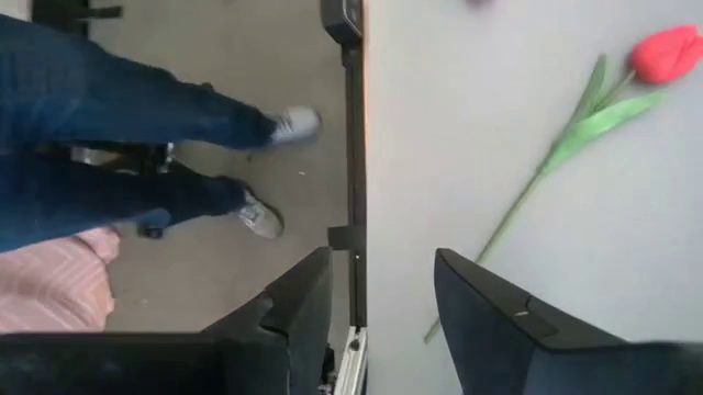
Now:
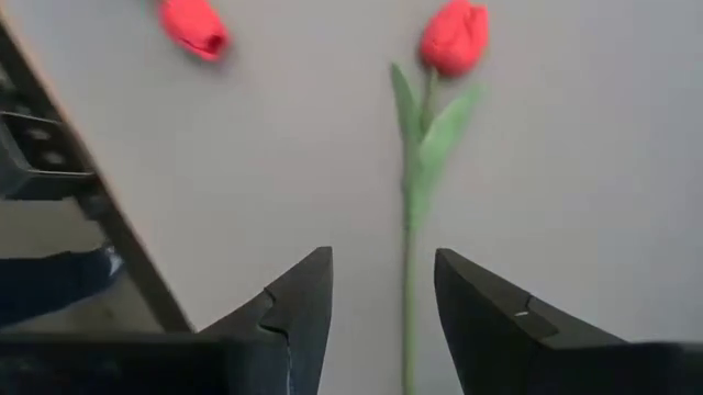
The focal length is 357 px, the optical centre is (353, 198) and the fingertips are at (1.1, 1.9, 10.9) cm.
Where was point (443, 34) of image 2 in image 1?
[656, 48]
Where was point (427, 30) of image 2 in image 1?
[645, 41]
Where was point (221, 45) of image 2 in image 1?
out of view
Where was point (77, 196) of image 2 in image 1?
[343, 46]
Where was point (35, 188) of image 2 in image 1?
[338, 29]
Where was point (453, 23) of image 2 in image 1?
[669, 43]
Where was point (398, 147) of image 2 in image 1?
[568, 115]
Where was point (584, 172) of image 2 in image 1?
out of view
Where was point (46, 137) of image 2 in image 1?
[354, 1]
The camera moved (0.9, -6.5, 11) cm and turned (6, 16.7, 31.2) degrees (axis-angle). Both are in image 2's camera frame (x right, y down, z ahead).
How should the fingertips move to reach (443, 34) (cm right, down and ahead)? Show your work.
In image 1: (656, 48)
Lens distortion: small, but the parallax is too slight for a reliable depth
Depth by eye: about 21.1 cm
Right of the camera = (x - centre x) * depth / focal length = (443 - 353) * 21.1 / 357 = 5.3 cm
Down from the camera = (y - centre y) * depth / focal length = (34 - 198) * 21.1 / 357 = -9.7 cm
Offset = (right, down, depth) - fingertips = (5.3, -9.7, 21.1) - (1.1, 1.9, 10.9) = (4.2, -11.6, 10.2) cm
Would closing now pinch that exact spot? no
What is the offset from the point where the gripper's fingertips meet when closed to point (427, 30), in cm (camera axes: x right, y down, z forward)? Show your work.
In image 1: (645, 41)
Lens distortion: small, but the parallax is too slight for a reliable depth
Depth by eye: about 21.8 cm
Right of the camera: about 4.6 cm
Down from the camera: about -10.4 cm
Offset = (right, down, depth) - fingertips = (4.6, -10.4, 21.8) - (1.1, 1.9, 10.9) = (3.5, -12.3, 10.9) cm
Would closing now pinch that exact spot? no
